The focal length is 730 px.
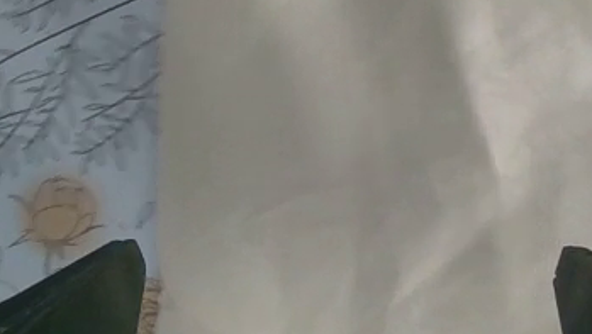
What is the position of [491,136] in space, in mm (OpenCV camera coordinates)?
(49, -8, 178)

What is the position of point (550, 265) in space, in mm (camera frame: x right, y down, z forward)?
(65, 25, 181)

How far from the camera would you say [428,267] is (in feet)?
0.63

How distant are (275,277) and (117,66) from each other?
6.7cm

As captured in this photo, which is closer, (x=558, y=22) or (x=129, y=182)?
(x=558, y=22)

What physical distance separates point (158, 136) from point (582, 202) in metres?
0.11

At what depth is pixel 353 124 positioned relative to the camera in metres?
0.18

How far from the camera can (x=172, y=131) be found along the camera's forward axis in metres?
0.18

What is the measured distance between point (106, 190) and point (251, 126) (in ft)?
0.14

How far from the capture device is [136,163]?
0.614ft

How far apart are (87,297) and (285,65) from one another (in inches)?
3.02

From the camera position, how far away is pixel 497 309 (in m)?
0.19

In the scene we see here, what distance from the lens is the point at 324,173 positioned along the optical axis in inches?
7.28

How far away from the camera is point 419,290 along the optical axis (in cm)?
19.5

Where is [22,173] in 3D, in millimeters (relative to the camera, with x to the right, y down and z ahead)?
(-68, 2, 190)

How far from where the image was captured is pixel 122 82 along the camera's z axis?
7.06 inches

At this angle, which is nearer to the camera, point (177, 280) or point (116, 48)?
point (116, 48)

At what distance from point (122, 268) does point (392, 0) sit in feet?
0.28

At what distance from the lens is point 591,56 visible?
0.552ft

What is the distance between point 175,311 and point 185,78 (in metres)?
0.07

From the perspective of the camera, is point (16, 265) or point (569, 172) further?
point (16, 265)
